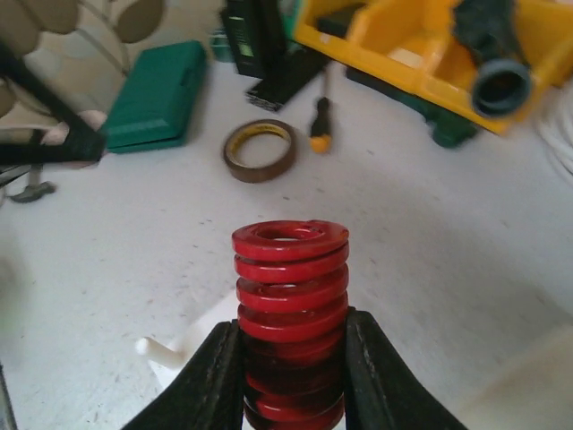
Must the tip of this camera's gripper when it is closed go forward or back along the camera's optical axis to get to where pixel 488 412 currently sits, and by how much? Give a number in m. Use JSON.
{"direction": "forward", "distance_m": 0.165}

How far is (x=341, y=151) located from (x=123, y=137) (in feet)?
0.993

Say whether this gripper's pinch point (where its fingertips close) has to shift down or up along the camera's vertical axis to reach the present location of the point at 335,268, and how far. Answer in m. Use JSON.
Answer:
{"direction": "up", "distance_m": 0.019}

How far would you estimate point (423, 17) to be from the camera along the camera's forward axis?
541 millimetres

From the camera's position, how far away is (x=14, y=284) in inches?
16.28

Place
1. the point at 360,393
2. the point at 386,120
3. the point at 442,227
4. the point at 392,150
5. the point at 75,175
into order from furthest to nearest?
the point at 75,175 > the point at 386,120 > the point at 392,150 > the point at 442,227 > the point at 360,393

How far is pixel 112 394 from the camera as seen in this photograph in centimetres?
31.9

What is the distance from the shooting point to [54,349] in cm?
35.5

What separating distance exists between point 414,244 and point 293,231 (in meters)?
0.280

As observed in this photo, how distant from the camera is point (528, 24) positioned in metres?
0.434

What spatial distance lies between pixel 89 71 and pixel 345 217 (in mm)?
506

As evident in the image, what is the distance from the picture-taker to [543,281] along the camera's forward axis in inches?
12.24

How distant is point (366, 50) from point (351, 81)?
0.050m

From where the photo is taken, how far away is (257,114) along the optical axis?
20.34 inches

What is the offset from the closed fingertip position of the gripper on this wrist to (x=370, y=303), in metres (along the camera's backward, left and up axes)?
(-0.231, -0.080, -0.051)

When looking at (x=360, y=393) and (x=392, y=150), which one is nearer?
(x=360, y=393)

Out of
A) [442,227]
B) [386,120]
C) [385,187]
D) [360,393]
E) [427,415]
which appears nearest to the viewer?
[427,415]

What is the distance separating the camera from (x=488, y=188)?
1.234ft

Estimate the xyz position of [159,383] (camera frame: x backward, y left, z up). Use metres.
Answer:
(-0.315, 0.113, -0.155)

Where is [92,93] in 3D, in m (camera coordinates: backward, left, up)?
(-0.606, 0.336, 0.211)

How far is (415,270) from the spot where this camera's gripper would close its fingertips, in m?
0.274

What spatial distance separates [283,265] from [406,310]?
271mm

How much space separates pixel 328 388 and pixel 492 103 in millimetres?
396

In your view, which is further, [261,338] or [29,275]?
[29,275]

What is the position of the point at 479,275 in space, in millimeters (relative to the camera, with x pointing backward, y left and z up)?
(-324, -183, -58)

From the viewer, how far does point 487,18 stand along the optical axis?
36.3 cm

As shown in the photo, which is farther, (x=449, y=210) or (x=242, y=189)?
(x=242, y=189)
